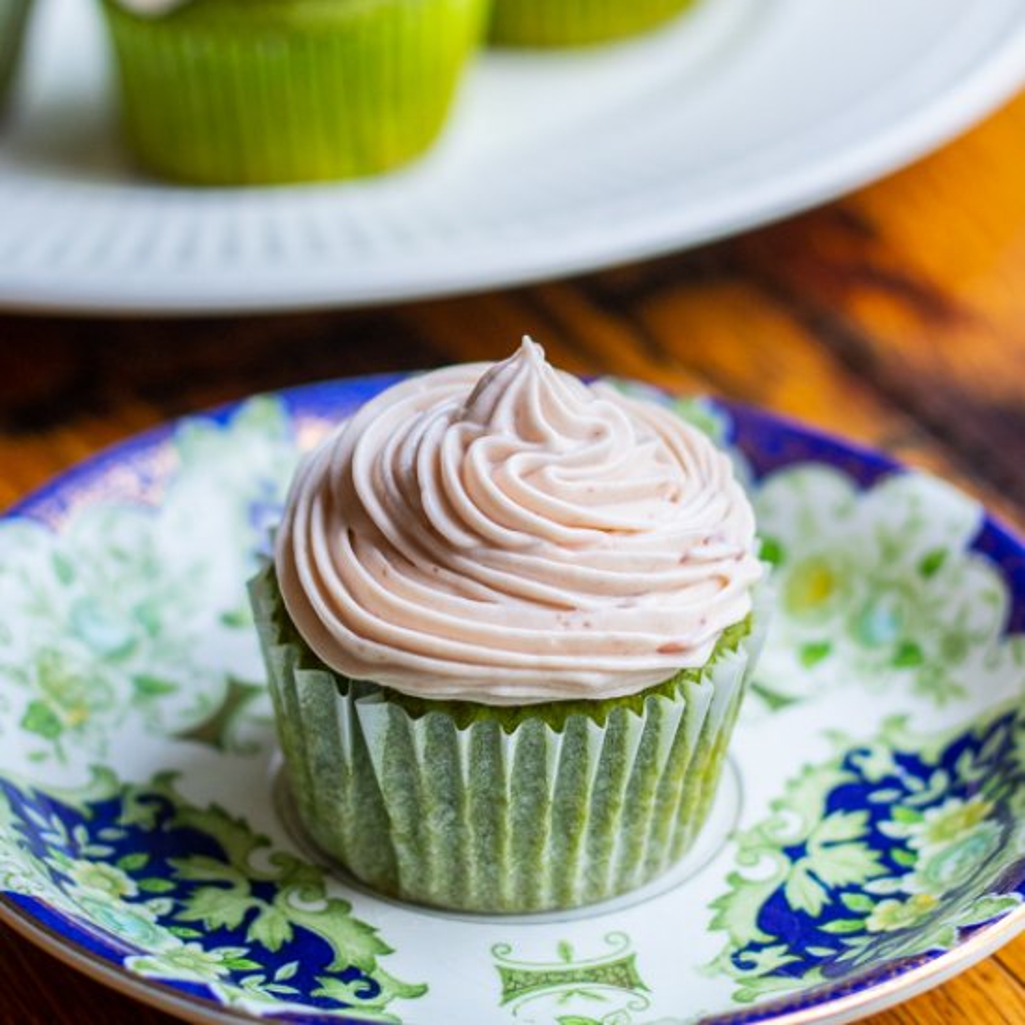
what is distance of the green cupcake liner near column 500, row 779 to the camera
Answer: 15.1 inches
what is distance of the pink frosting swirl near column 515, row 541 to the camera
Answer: 14.9 inches
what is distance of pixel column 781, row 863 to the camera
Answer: 15.7 inches
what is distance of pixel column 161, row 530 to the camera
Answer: 17.8 inches
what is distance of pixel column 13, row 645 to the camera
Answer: 16.6 inches
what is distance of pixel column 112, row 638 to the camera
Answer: 17.2 inches
